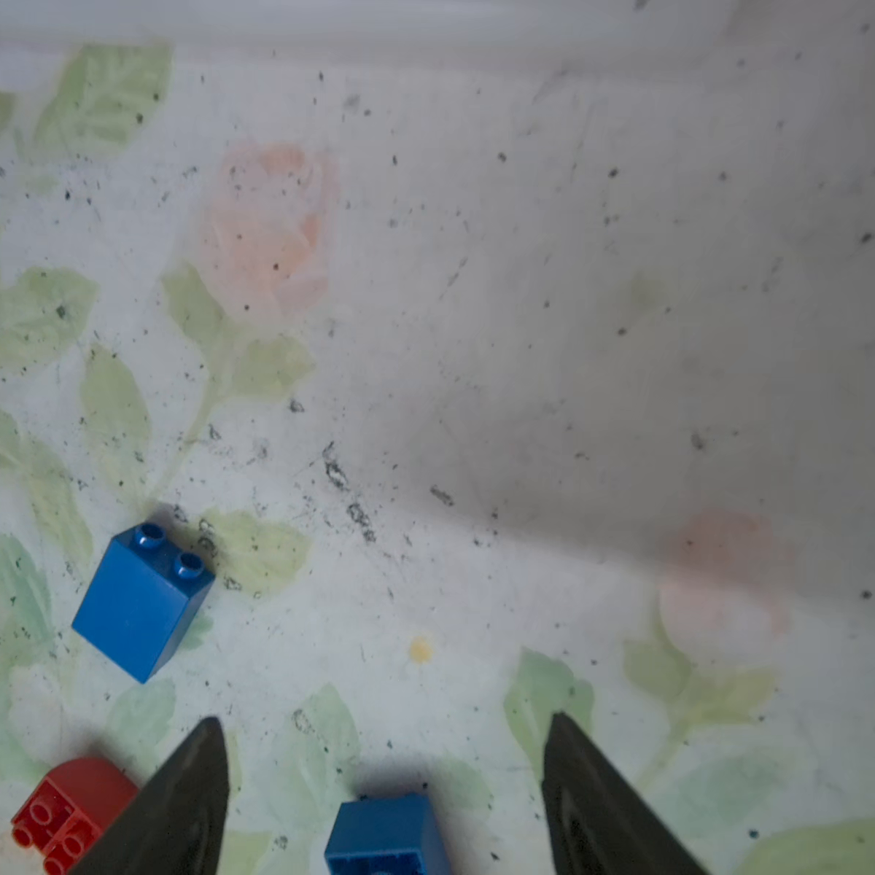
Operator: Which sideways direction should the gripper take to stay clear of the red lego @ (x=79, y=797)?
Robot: right
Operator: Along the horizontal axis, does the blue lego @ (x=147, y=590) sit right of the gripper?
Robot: no
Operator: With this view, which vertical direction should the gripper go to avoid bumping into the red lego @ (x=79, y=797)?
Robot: up
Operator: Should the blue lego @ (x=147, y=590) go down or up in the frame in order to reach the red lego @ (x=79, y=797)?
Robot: down
